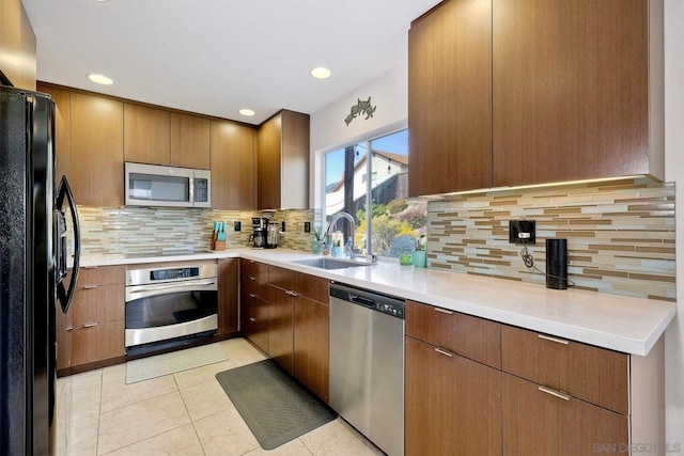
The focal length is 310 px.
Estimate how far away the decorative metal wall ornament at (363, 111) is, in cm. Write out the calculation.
Edge pixels: (344, 119), (376, 108)
Real size ≈ 28.4 cm
Apparent size = √((376 - 344)² + (119 - 108)²) = 34 px
Distance = focal length · real size / apparent size = 310 · 28.4 / 34 = 258.9 cm
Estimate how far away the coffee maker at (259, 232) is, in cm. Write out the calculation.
Edge pixels: (259, 217), (257, 247)
Real size ≈ 36.3 cm
Apparent size = √((259 - 257)² + (247 - 217)²) = 30 px
Distance = focal length · real size / apparent size = 310 · 36.3 / 30 = 375.1 cm
